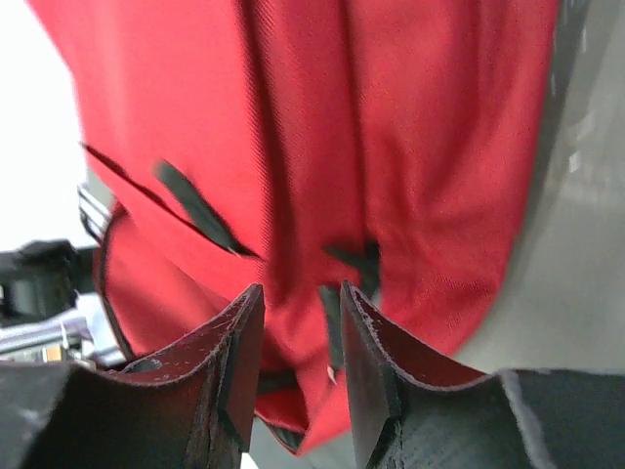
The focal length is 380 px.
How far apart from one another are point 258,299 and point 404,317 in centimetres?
8.8

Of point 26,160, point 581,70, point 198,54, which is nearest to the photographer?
point 581,70

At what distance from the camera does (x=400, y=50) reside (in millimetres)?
142

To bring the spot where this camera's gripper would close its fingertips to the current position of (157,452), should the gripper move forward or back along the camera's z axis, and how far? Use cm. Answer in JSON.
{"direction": "back", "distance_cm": 10.3}

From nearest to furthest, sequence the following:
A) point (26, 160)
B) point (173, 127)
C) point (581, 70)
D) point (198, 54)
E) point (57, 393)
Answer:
point (57, 393)
point (581, 70)
point (198, 54)
point (173, 127)
point (26, 160)

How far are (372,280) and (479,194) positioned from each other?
6.6cm

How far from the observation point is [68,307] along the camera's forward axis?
43.3cm

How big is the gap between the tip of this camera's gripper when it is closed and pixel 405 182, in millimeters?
62

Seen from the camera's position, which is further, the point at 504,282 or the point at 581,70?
the point at 504,282

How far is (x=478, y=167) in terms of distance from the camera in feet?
0.483

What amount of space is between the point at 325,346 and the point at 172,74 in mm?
154

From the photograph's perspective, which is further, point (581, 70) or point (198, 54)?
point (198, 54)

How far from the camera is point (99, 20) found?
0.589 feet

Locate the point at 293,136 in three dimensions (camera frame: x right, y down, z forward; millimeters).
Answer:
(-8, -40, 151)

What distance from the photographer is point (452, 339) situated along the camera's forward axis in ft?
0.555

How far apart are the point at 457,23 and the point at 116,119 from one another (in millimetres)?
172

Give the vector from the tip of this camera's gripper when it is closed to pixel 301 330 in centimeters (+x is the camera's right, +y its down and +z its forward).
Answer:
(-0.2, 3.1, 6.2)

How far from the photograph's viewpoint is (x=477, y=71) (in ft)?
0.454

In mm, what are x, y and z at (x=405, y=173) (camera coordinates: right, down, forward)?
(39, -27, 159)

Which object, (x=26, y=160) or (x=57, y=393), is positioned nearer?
(x=57, y=393)

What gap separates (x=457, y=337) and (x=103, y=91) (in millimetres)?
217

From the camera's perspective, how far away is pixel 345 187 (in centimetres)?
16.9

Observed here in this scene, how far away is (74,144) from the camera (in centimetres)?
67.8

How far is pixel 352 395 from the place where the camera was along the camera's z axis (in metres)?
0.113

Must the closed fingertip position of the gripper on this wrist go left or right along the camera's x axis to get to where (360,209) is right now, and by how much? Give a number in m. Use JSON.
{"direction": "right", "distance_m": 0.026}

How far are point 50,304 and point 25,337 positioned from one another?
1.396 ft

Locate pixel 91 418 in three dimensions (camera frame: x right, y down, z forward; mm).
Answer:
(-19, 15, 32)
